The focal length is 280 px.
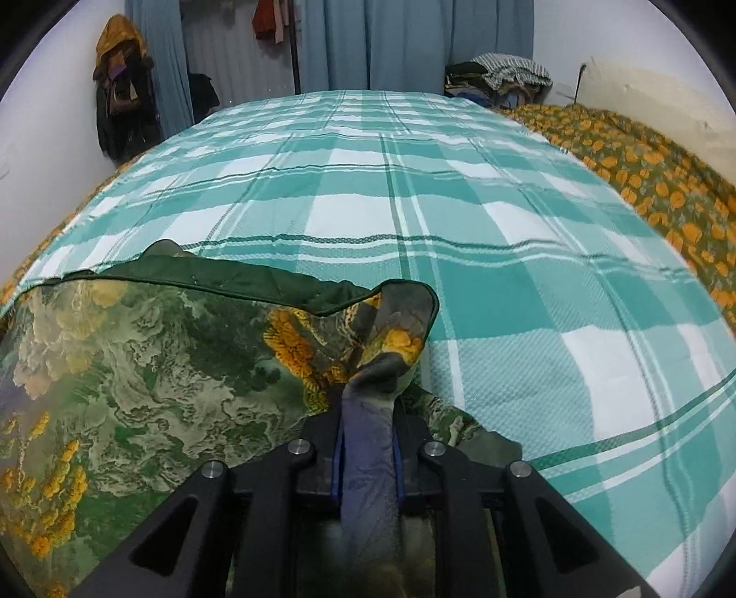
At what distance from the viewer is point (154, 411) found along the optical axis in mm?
101

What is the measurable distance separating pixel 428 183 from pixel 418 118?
458mm

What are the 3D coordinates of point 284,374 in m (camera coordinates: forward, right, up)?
(0.117, -0.035, -0.024)

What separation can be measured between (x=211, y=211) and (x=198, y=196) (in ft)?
0.247

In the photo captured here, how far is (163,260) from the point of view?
0.141 m

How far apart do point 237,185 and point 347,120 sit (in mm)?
395

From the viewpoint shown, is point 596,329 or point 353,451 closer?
point 353,451

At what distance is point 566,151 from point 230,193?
2.468 ft

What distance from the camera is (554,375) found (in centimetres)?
13.3

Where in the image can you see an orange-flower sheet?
(663, 183)

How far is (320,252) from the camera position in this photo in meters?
0.210

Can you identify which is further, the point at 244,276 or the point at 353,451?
the point at 244,276

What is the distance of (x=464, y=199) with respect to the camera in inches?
10.79

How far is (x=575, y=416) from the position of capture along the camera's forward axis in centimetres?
11.3

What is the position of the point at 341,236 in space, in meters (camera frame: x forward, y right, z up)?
(0.224, -0.020, 0.067)

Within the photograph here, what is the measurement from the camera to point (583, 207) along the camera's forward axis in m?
0.281

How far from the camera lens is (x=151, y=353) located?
0.360 feet
